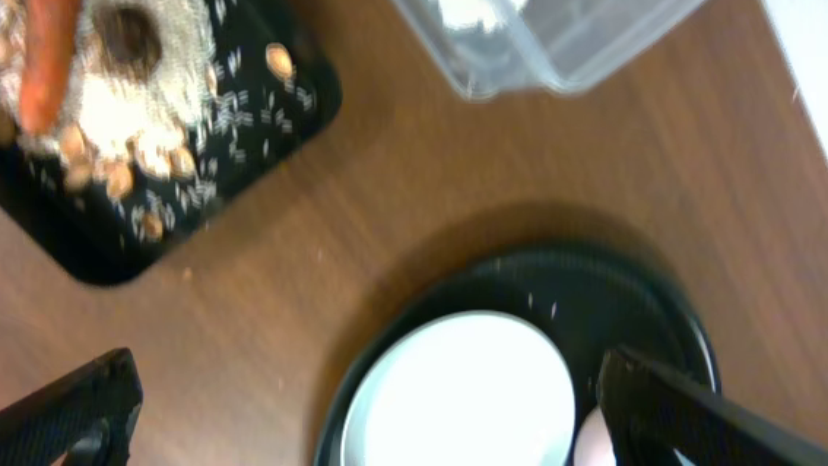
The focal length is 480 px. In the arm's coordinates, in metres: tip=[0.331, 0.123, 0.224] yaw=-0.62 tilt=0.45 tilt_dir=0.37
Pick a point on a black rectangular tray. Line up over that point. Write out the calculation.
Black rectangular tray: pixel (82, 238)
Going straight down, the gripper lands at: (283, 224)
Offset right in the picture: about -0.121 m
Offset up in the picture: about -0.006 m
Picture right, in the arm's axes = (cos(yaw), sin(yaw)) = (cos(-0.62), sin(-0.62)) = (0.814, -0.581)
Picture up, in the arm's axes = (-sin(yaw), cos(yaw)) = (0.581, 0.814)
Move = offset right * picture right + offset up * picture up = -0.121 * (0.814, -0.581) + (-0.006) * (0.581, 0.814) = (-0.102, 0.065) m
Goal = tip + move = (0.331, 0.123) + (-0.102, 0.065) = (0.229, 0.188) m
Length of the move = sqrt((-0.102)^2 + 0.065^2) = 0.121 m
Lined up already (within 0.02 m)? 0.121 >= 0.02, so no
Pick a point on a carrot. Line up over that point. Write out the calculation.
Carrot: pixel (48, 29)
Going straight down, the gripper lands at: (283, 224)
Offset right in the picture: about -0.126 m
Offset up in the picture: about 0.111 m
Picture right, in the arm's axes = (cos(yaw), sin(yaw)) = (cos(-0.62), sin(-0.62)) = (0.814, -0.581)
Picture up, in the arm's axes = (-sin(yaw), cos(yaw)) = (0.581, 0.814)
Move = offset right * picture right + offset up * picture up = -0.126 * (0.814, -0.581) + 0.111 * (0.581, 0.814) = (-0.038, 0.164) m
Goal = tip + move = (0.331, 0.123) + (-0.038, 0.164) = (0.293, 0.287) m
Length of the move = sqrt((-0.038)^2 + 0.164^2) = 0.168 m
Lined up already (within 0.02 m)? 0.168 >= 0.02, so no
